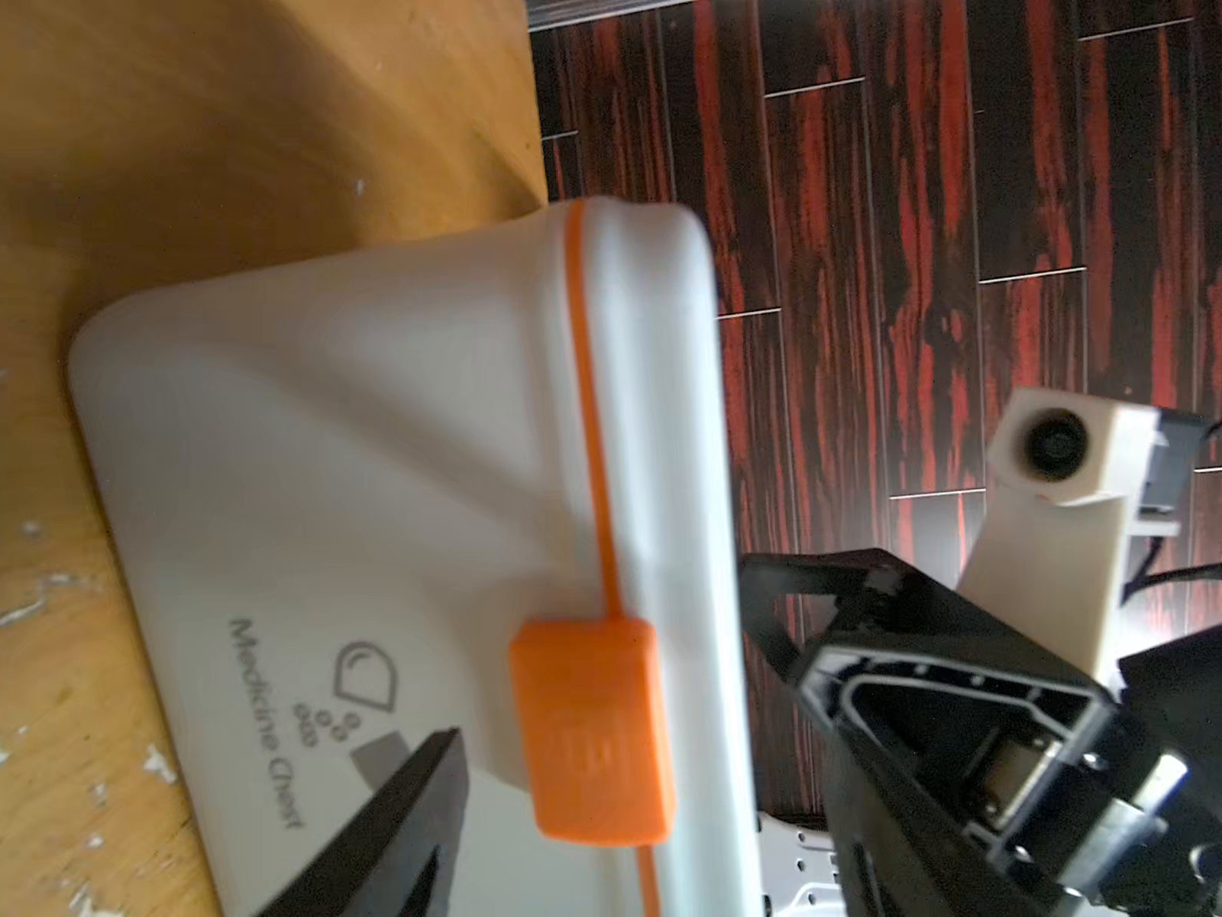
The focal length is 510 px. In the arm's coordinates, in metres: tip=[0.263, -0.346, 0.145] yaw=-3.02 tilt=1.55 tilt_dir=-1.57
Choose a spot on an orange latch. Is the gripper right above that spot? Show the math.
Orange latch: pixel (592, 753)
Where the gripper would land: (14, 814)
Offset right in the picture ≈ 0.011 m
Offset up in the picture ≈ 0.008 m
Picture right, in the arm's axes = (cos(yaw), sin(yaw)) = (cos(-3.02), sin(-3.02)) = (-0.993, -0.121)
Picture up, in the arm's axes = (-sin(yaw), cos(yaw)) = (0.121, -0.993)
Move = offset right × picture right + offset up × picture up = 0.011 × (-0.993, -0.121) + 0.008 × (0.121, -0.993) = (-0.010, -0.009) m
Goal = tip + move = (0.263, -0.346) + (-0.010, -0.009) = (0.253, -0.355) m
Length of the move = √((-0.010)² + (-0.009)²) = 0.013 m
Lined up (within 0.02 m)? 0.013 < 0.02, so yes
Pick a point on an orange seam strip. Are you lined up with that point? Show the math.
Orange seam strip: pixel (583, 380)
Where the gripper would land: (14, 814)
Offset right in the picture ≈ -0.054 m, ignoring height (the point only appears right of the landing spot because of the viewpoint)
Offset up in the picture ≈ 0.039 m
Picture right, in the arm's axes = (cos(yaw), sin(yaw)) = (cos(-3.02), sin(-3.02)) = (-0.993, -0.121)
Picture up, in the arm's axes = (-sin(yaw), cos(yaw)) = (0.121, -0.993)
Move = offset right × picture right + offset up × picture up = -0.054 × (-0.993, -0.121) + 0.039 × (0.121, -0.993) = (0.058, -0.032) m
Goal = tip + move = (0.263, -0.346) + (0.058, -0.032) = (0.321, -0.378) m
Length of the move = √(0.058² + (-0.032)²) = 0.066 m
Lined up (within 0.02 m)? 0.066 ≥ 0.02, so no
